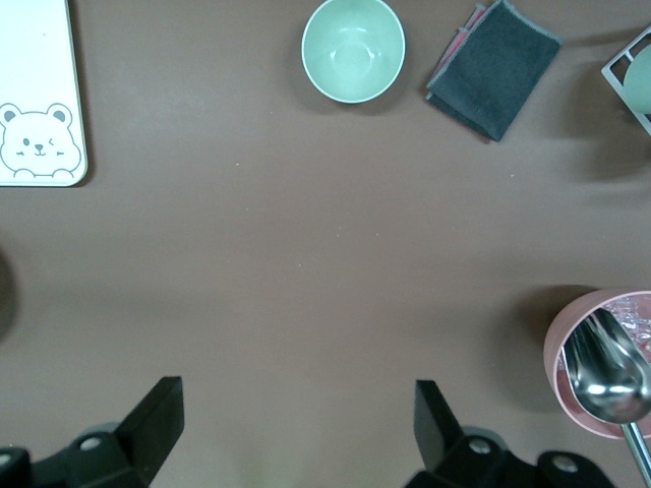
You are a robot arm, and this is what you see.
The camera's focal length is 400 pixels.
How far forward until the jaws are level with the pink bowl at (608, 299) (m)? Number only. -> 0.282
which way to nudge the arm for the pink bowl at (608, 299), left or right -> right
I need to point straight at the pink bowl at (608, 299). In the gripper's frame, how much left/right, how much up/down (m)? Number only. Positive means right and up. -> 0.338, -0.036
